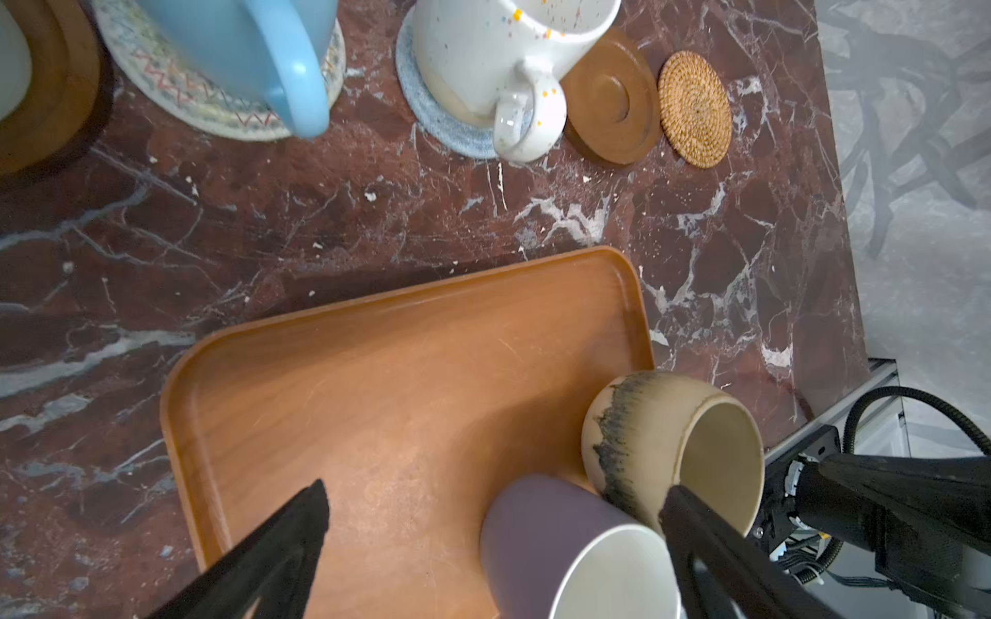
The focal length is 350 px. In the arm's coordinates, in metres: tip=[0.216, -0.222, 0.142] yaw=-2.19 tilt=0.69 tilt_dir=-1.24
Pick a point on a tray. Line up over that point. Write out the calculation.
Tray: at (418, 394)
Spot straight below the gripper: (397, 415)
Offset right in the image ~ 0.013 m
Offset up in the image ~ 0.011 m
Image right, in the arm's axes = (cos(yaw), sin(yaw)) = (cos(-2.19), sin(-2.19)) = (-0.580, -0.814)
Image up, in the arm's axes = (-sin(yaw), cos(yaw)) = (0.814, -0.580)
Move = offset right * image right + offset up * image up = 0.013 * (-0.580, -0.814) + 0.011 * (0.814, -0.580) = (0.001, -0.017) m
Goal = tip + move = (0.216, -0.222) + (0.001, -0.017) = (0.217, -0.239) m
Distance to move = sqrt(0.001**2 + (-0.017)**2) = 0.017 m
Lined up before moving (within 0.02 m)? 0.017 < 0.02, so yes
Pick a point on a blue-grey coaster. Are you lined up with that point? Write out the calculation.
Blue-grey coaster: at (469, 140)
Spot straight below the gripper: (397, 415)
Offset right in the image ~ 0.044 m
Offset up in the image ~ 0.169 m
Image right, in the arm's axes = (cos(yaw), sin(yaw)) = (cos(-2.19), sin(-2.19)) = (-0.580, -0.814)
Image up, in the arm's axes = (-sin(yaw), cos(yaw)) = (0.814, -0.580)
Move = offset right * image right + offset up * image up = 0.044 * (-0.580, -0.814) + 0.169 * (0.814, -0.580) = (0.112, -0.134) m
Goal = tip + move = (0.216, -0.222) + (0.112, -0.134) = (0.328, -0.356) m
Distance to move = sqrt(0.112**2 + (-0.134)**2) = 0.175 m
Lined up (within 0.02 m)? 0.175 >= 0.02, so no
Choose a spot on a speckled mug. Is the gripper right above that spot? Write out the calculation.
Speckled mug: at (493, 50)
Spot straight below the gripper: (397, 415)
Offset right in the image ~ 0.026 m
Offset up in the image ~ 0.168 m
Image right, in the arm's axes = (cos(yaw), sin(yaw)) = (cos(-2.19), sin(-2.19)) = (-0.580, -0.814)
Image up, in the arm's axes = (-sin(yaw), cos(yaw)) = (0.814, -0.580)
Move = offset right * image right + offset up * image up = 0.026 * (-0.580, -0.814) + 0.168 * (0.814, -0.580) = (0.122, -0.119) m
Goal = tip + move = (0.216, -0.222) + (0.122, -0.119) = (0.338, -0.341) m
Distance to move = sqrt(0.122**2 + (-0.119)**2) = 0.170 m
Lined up (within 0.02 m)? 0.170 >= 0.02, so no
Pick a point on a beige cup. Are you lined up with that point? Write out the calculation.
Beige cup: at (669, 430)
Spot straight below the gripper: (397, 415)
Offset right in the image ~ 0.132 m
Offset up in the image ~ -0.006 m
Image right, in the arm's axes = (cos(yaw), sin(yaw)) = (cos(-2.19), sin(-2.19)) = (-0.580, -0.814)
Image up, in the arm's axes = (-sin(yaw), cos(yaw)) = (0.814, -0.580)
Move = offset right * image right + offset up * image up = 0.132 * (-0.580, -0.814) + (-0.006) * (0.814, -0.580) = (-0.081, -0.104) m
Goal = tip + move = (0.216, -0.222) + (-0.081, -0.104) = (0.135, -0.326) m
Distance to move = sqrt((-0.081)**2 + (-0.104)**2) = 0.132 m
Lined up (within 0.02 m)? 0.132 >= 0.02, so no
